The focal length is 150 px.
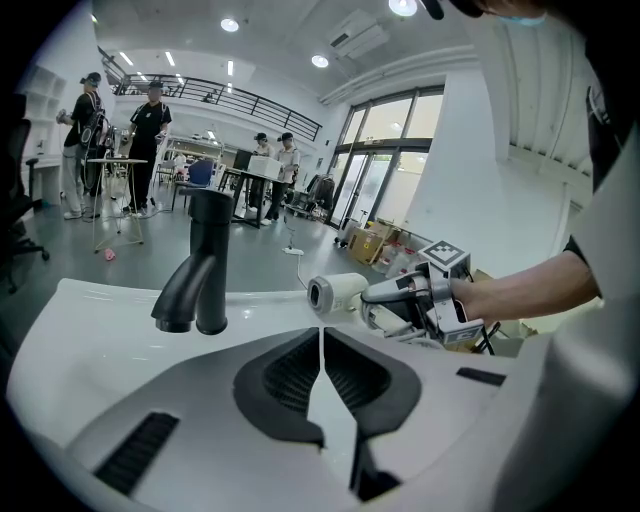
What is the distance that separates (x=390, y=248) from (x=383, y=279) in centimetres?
47.8

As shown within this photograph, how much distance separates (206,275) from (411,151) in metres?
3.878

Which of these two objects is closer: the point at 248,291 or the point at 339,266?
the point at 248,291

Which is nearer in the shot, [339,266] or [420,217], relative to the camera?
[339,266]

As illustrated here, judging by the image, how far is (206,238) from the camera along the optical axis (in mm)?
121

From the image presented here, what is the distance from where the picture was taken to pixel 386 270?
2.123 metres

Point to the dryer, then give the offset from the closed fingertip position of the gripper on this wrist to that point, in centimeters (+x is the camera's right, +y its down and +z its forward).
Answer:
(335, 293), offset (2.1, 1.4, 15.3)

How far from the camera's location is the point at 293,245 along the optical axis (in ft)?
6.366

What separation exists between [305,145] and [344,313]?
5.989 metres

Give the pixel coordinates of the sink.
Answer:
[110,350]

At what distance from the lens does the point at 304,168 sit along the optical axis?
5198 millimetres

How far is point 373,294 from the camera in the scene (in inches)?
8.94

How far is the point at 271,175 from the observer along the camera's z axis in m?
1.860

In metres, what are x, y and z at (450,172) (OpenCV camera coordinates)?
(2.057, -1.304, 1.745)

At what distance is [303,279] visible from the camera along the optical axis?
50.55 inches

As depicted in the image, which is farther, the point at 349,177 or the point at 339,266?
the point at 349,177

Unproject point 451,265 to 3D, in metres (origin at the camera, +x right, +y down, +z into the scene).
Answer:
(0.189, 0.014, 0.175)

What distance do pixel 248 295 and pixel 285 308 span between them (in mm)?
71

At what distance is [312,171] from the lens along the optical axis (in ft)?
15.908
